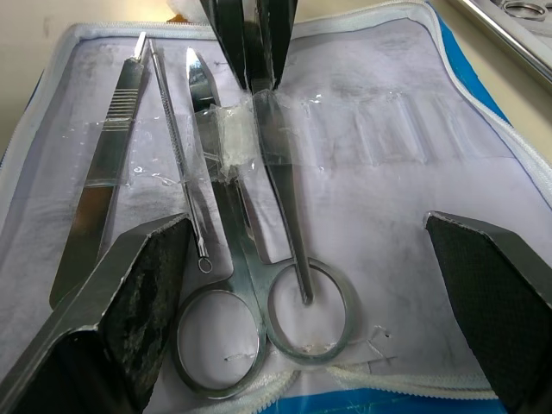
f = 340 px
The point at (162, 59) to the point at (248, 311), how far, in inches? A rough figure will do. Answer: 4 in
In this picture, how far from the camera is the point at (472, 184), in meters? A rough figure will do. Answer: 0.11 m
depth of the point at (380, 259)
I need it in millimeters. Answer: 96 mm
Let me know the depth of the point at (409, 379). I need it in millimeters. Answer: 78 mm
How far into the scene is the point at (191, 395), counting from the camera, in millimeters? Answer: 77 mm
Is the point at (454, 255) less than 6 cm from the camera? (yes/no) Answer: no
